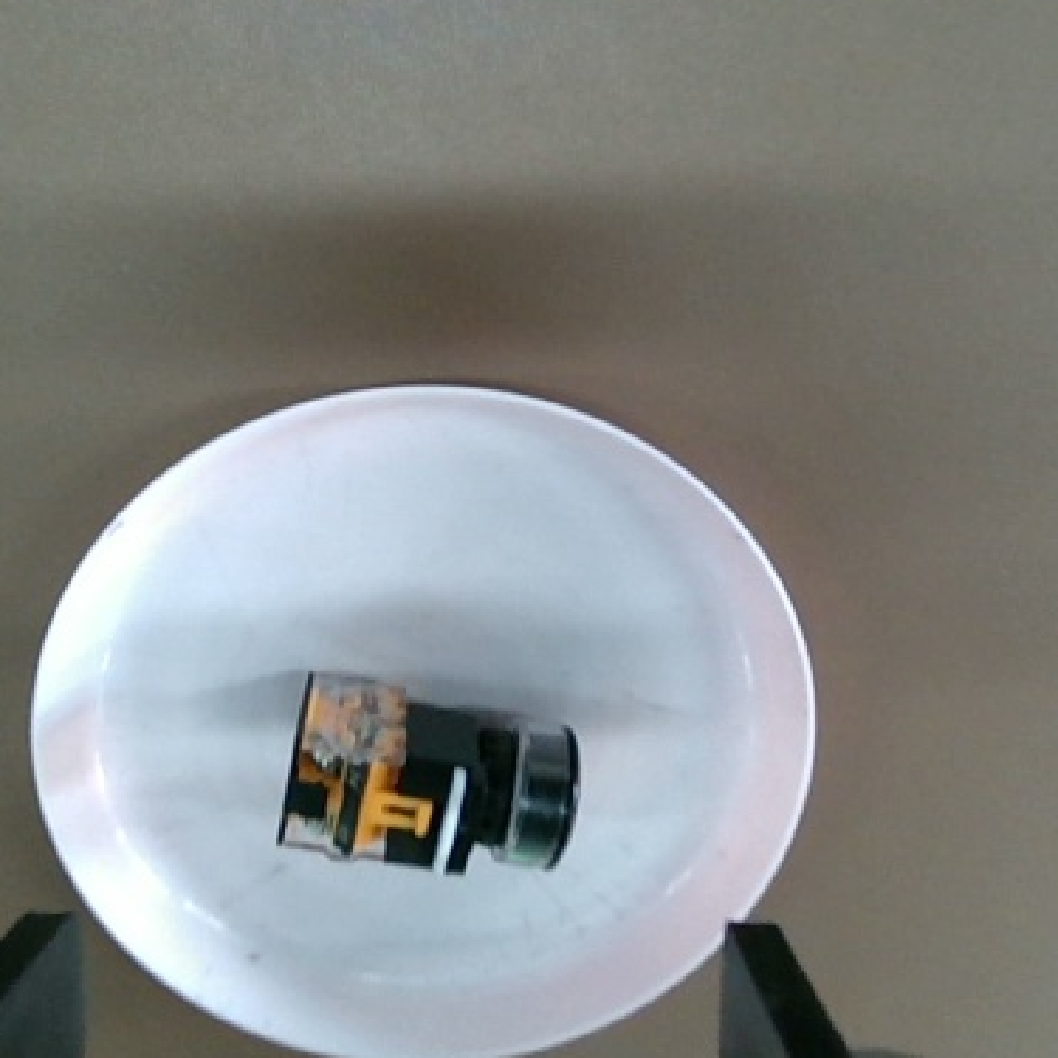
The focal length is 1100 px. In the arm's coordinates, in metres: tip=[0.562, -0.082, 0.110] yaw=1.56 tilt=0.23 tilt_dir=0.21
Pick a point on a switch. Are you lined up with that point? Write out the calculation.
Switch: pixel (421, 780)
Going straight down, the gripper lands at: (411, 643)
Offset right in the picture ≈ 0.001 m
Offset up in the picture ≈ -0.019 m
Picture right, in the arm's axes = (cos(yaw), sin(yaw)) = (cos(1.56), sin(1.56)) = (0.011, 1.000)
Picture up, in the arm's axes = (-sin(yaw), cos(yaw)) = (-1.000, 0.011)
Move = offset right * picture right + offset up * picture up = 0.001 * (0.011, 1.000) + (-0.019) * (-1.000, 0.011) = (0.019, 0.001) m
Target = tip + move = (0.562, -0.082) + (0.019, 0.001) = (0.581, -0.081) m
Distance to move = sqrt(0.019^2 + 0.001^2) = 0.019 m
Lined up (within 0.02 m)? 0.019 < 0.02, so yes
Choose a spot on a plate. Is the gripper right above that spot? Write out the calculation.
Plate: pixel (421, 503)
Going straight down, the gripper lands at: (411, 643)
Offset right in the picture ≈ 0.004 m
Offset up in the picture ≈ 0.036 m
Picture right, in the arm's axes = (cos(yaw), sin(yaw)) = (cos(1.56), sin(1.56)) = (0.011, 1.000)
Picture up, in the arm's axes = (-sin(yaw), cos(yaw)) = (-1.000, 0.011)
Move = offset right * picture right + offset up * picture up = 0.004 * (0.011, 1.000) + 0.036 * (-1.000, 0.011) = (-0.036, 0.004) m
Target = tip + move = (0.562, -0.082) + (-0.036, 0.004) = (0.526, -0.078) m
Distance to move = sqrt((-0.036)^2 + 0.004^2) = 0.036 m
Lined up (within 0.02 m)? 0.036 >= 0.02, so no
